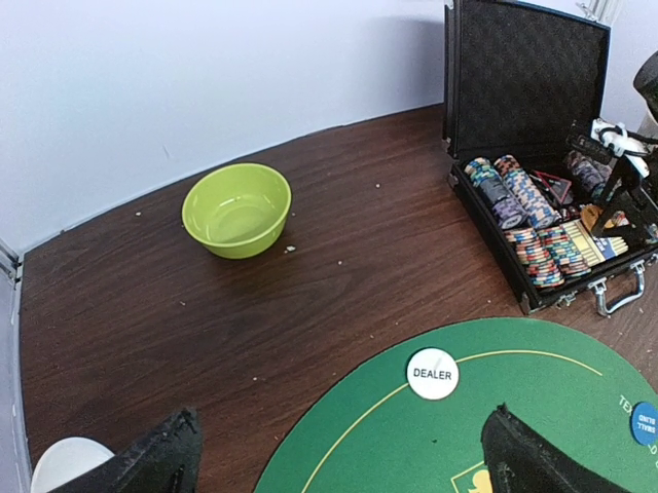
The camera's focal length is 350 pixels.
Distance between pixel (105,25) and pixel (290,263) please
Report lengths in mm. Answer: 335 mm
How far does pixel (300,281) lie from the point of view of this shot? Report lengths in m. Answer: 0.343 m
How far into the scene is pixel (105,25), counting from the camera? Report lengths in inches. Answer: 9.8 in
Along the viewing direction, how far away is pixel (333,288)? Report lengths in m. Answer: 0.340 m
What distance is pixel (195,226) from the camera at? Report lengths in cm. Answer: 33.6 cm
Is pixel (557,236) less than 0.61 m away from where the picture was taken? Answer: yep
